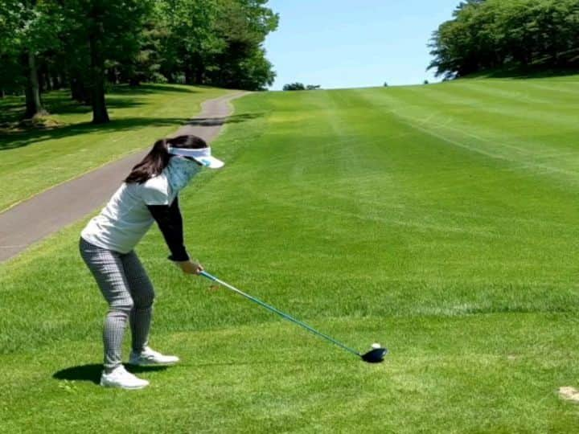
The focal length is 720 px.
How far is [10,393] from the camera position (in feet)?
18.3

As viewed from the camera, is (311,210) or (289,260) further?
(311,210)

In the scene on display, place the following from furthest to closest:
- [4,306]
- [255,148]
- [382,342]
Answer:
[255,148] > [4,306] > [382,342]

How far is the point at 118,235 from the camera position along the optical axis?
17.7 ft

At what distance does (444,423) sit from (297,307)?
3427mm

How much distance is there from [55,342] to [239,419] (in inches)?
123

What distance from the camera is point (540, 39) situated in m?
64.7

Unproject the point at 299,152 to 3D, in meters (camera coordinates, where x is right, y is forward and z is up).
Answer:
(0.31, 22.00, 1.97)

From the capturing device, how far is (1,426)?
4910mm

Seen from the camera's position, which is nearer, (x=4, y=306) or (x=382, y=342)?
(x=382, y=342)

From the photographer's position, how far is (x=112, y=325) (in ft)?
17.7

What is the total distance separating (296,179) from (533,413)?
12.5 metres

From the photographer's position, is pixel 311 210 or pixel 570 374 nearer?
pixel 570 374

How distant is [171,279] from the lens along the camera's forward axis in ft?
30.2

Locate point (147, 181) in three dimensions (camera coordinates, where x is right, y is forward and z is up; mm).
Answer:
(-1013, 5164, 255)

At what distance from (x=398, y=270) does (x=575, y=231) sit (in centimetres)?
309

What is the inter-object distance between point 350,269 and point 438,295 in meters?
1.53

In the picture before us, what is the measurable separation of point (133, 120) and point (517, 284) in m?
32.9

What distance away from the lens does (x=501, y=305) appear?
7.49m

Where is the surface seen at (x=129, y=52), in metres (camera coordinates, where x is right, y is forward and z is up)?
(-7.99, 36.06, 8.19)

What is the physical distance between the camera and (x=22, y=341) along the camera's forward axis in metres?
7.24

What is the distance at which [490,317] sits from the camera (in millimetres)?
7148

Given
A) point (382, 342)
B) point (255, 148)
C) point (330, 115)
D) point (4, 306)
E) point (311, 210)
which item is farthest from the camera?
point (330, 115)
